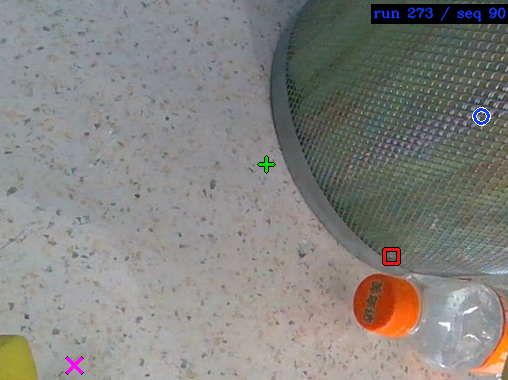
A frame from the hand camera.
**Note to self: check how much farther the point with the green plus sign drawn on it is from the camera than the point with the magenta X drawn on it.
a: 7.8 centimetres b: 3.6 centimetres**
a

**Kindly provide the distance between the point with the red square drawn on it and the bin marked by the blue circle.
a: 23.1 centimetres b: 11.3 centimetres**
b

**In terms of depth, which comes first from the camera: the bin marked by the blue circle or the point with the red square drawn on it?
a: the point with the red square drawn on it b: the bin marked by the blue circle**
b

